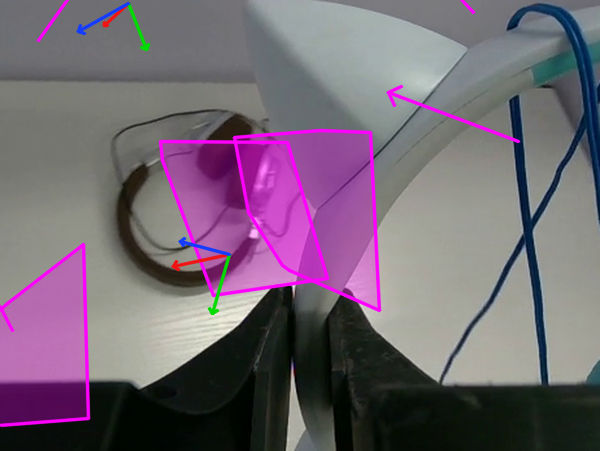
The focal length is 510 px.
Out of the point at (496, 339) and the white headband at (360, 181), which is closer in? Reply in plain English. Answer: Going with the white headband at (360, 181).
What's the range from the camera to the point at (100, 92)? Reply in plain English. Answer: About 61 cm from the camera.
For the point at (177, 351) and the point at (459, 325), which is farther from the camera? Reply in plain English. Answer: The point at (459, 325) is more distant.
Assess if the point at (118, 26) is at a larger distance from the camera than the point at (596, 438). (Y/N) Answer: Y
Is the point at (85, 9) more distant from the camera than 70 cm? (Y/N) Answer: N
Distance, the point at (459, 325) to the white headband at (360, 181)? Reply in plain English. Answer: It comes to 58 cm.
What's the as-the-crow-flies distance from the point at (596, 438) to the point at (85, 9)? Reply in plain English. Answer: Around 60 cm.
